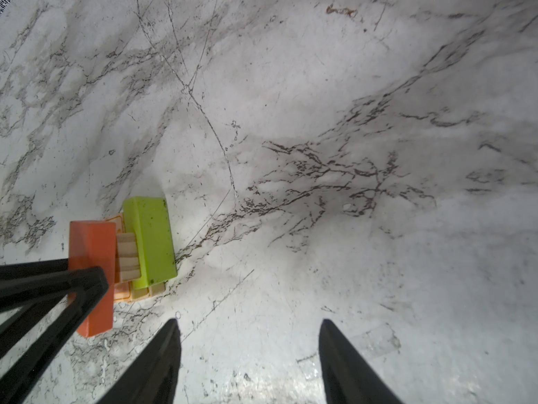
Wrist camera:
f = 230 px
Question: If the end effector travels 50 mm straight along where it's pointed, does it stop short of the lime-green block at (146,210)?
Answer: yes

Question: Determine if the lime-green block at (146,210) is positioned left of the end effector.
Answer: yes

